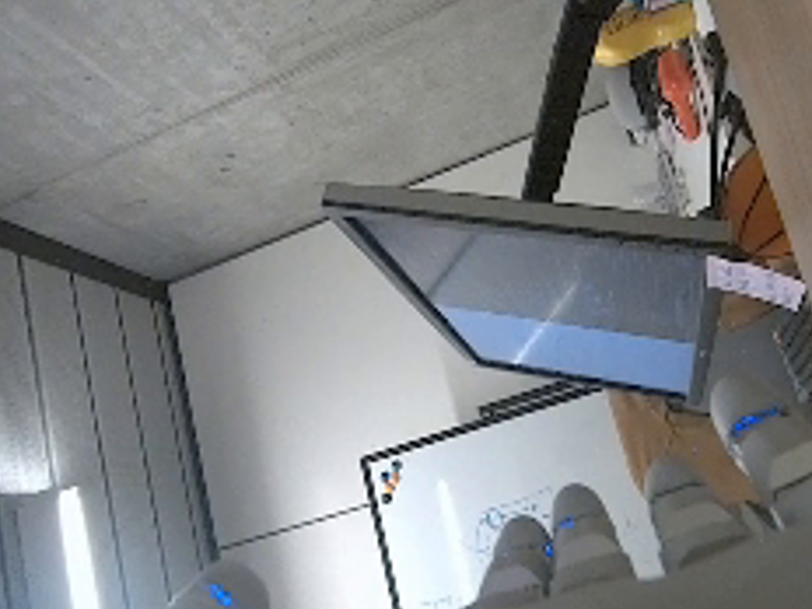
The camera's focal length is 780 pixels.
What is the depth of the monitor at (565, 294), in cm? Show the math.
Physical size ≈ 34.8 cm
Opposite edges: (387, 274), (714, 312)
Size in pixels = sqrt((714 - 387)^2 + (312 - 274)^2) = 329 px
Depth = focal length * physical size / size in pixels = 780 * 34.8 / 329 = 82.5 cm
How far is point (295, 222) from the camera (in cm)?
252.7
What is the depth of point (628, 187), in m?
2.324
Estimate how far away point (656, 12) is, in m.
1.227
